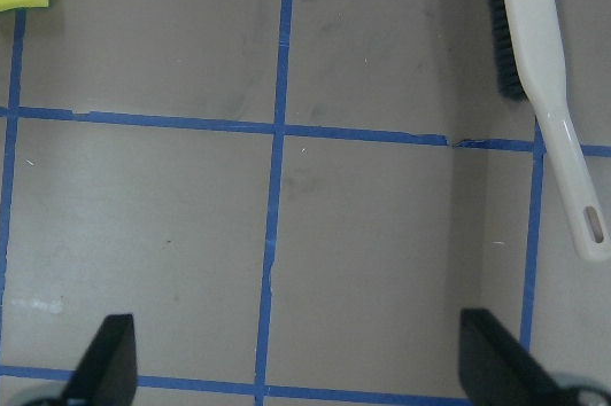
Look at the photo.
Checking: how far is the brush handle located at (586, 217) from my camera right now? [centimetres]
~42.1 centimetres
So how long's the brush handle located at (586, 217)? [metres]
~0.122 metres
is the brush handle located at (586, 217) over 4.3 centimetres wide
No
